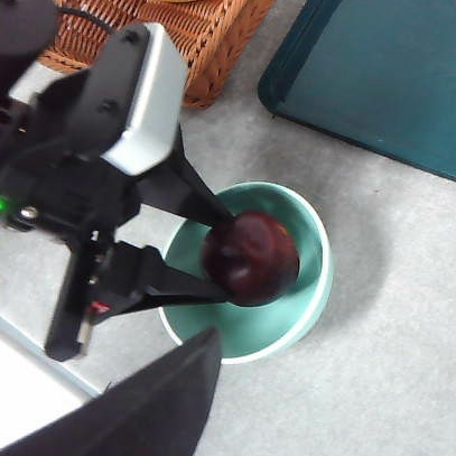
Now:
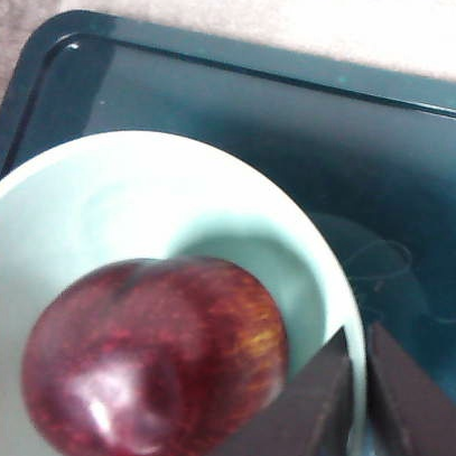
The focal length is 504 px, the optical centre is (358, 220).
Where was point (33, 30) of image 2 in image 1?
out of view
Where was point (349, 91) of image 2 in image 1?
out of view
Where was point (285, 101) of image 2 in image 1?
out of view
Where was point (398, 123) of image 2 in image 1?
out of view
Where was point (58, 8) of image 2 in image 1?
out of view
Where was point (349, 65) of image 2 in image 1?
out of view
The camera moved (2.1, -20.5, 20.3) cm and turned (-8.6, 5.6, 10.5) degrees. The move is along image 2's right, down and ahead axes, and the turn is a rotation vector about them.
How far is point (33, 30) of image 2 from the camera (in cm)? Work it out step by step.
Same point in image 1: out of view, so can't triangulate
Estimated depth ≈ 21.8 cm
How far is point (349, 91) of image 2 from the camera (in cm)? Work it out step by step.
Same point in image 1: out of view, so can't triangulate
Estimated depth ≈ 17.4 cm
